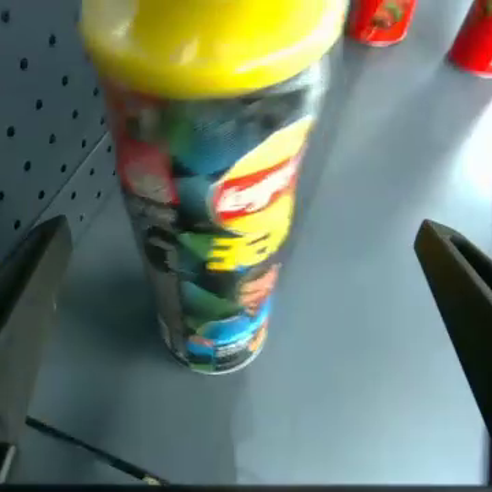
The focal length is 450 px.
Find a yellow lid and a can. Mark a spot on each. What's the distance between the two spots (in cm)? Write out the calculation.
Yellow lid: at (181, 48), depth ≈ 11.1 cm
Can: at (384, 25), depth ≈ 46.1 cm
Offset across the image ≈ 26.2 cm
Depth offset = 46.1 - 11.1 = 35.0 cm
Total distance = sqrt(offset across the image^2 + depth offset^2) = sqrt(26.2^2 + 35.0^2) = 43.7 cm
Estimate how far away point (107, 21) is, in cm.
11.6
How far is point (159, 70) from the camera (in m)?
0.11
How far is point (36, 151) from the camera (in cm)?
26.5
